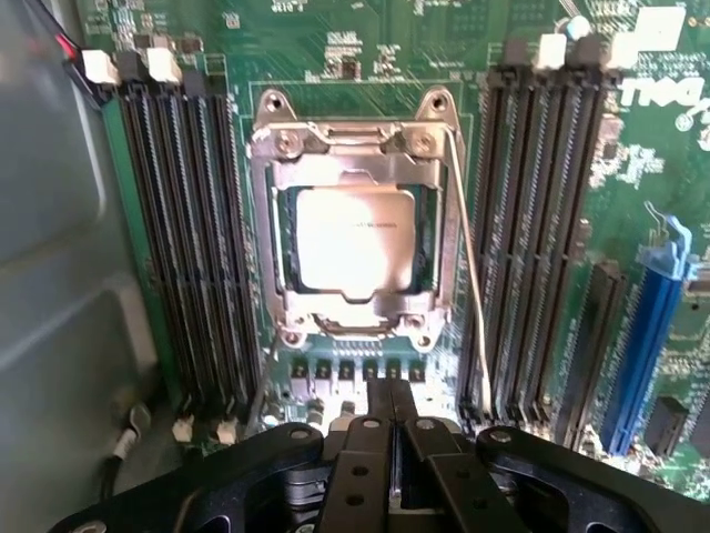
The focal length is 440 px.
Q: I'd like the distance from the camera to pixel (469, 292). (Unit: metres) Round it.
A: 0.17 metres
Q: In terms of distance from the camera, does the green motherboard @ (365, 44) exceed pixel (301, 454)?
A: Yes
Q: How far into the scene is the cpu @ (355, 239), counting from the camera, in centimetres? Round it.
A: 16 centimetres
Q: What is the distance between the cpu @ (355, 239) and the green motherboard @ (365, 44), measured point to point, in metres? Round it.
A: 0.07 metres
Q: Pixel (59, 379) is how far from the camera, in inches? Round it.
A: 6 inches
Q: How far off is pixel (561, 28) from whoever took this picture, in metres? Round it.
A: 0.14 metres
